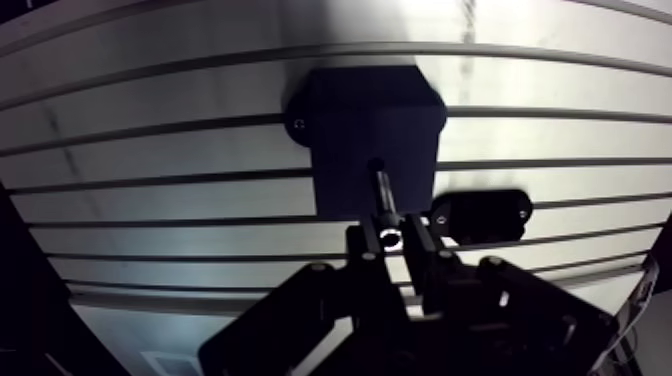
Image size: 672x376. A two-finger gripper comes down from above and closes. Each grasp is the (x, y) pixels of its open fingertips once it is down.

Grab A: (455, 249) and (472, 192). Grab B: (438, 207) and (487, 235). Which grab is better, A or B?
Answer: A

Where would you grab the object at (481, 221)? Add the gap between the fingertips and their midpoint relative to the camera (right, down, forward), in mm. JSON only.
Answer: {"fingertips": [[461, 244], [474, 194]], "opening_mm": 57, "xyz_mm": [130, 26, 324]}

